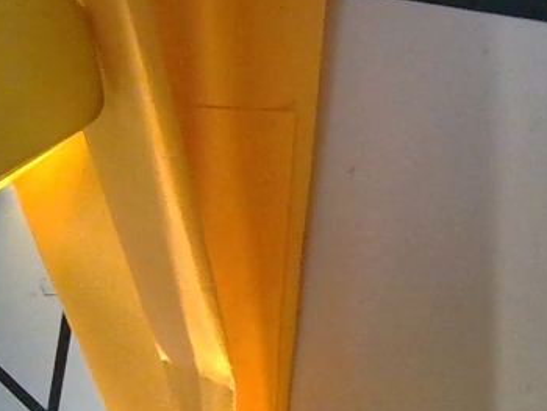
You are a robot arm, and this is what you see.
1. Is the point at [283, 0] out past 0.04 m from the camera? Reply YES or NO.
YES
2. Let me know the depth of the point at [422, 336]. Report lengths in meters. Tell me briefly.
The camera depth at the point at [422, 336] is 0.080 m.
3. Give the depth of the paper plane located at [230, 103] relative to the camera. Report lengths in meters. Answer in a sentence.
The distance from the camera to the paper plane located at [230, 103] is 0.091 m.
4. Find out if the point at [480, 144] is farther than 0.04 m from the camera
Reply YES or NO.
YES
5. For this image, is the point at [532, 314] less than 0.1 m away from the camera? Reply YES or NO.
YES
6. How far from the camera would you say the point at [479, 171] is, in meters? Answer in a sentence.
The distance from the camera to the point at [479, 171] is 0.075 m.
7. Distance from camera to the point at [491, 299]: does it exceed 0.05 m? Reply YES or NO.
YES
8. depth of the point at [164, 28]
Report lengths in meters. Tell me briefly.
The camera depth at the point at [164, 28] is 0.094 m.
